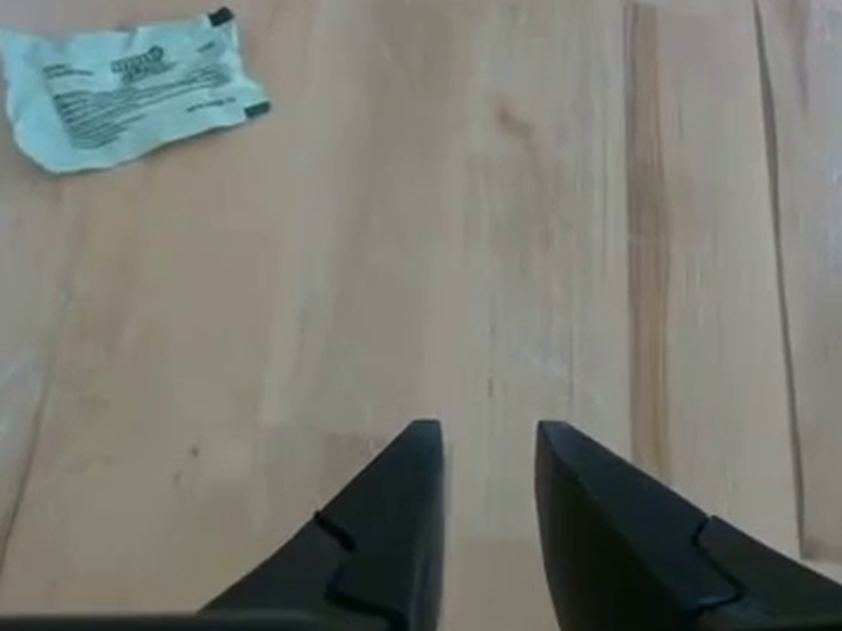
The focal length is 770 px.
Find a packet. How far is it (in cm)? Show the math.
Location: (114, 90)
Opposite edges: (9, 103), (251, 80)
Size in the image = √((251 − 9)² + (103 − 80)²) = 243 px
Physical size ≈ 5.4 cm
Distance from the camera = focal length × physical size ÷ size in the image = 770 × 5.4 ÷ 243 = 17.1 cm
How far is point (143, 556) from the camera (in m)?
0.154
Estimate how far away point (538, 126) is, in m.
0.205
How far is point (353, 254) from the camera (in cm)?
18.3
